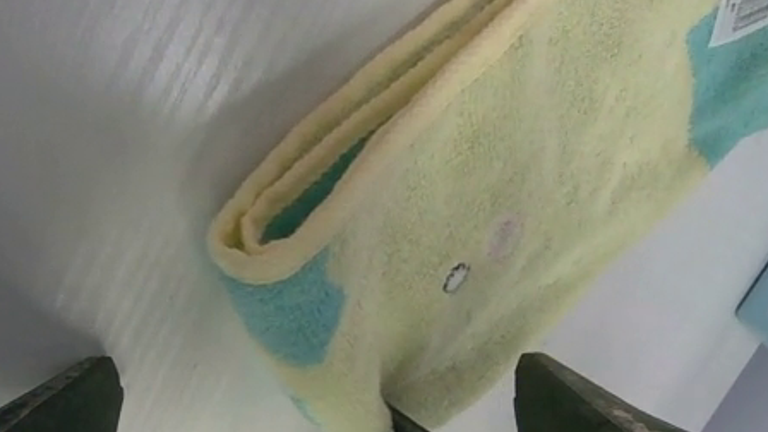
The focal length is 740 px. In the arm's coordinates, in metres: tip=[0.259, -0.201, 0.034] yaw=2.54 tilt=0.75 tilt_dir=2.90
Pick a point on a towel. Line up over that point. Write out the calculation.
Towel: pixel (520, 136)
Spot straight below the gripper: (262, 329)
Gap right in the picture: about 0.083 m
Gap up in the picture: about 0.019 m
Picture right, in the arm's axes = (cos(yaw), sin(yaw)) = (cos(2.54), sin(2.54)) = (-0.824, 0.566)
Picture up, in the arm's axes = (-sin(yaw), cos(yaw)) = (-0.566, -0.824)
Move = gap right * picture right + gap up * picture up = 0.083 * (-0.824, 0.566) + 0.019 * (-0.566, -0.824) = (-0.079, 0.031) m
Goal = tip + move = (0.259, -0.201) + (-0.079, 0.031) = (0.180, -0.170) m
Distance to move = sqrt((-0.079)^2 + 0.031^2) = 0.085 m
Already lined up (within 0.02 m)? 0.085 >= 0.02, so no
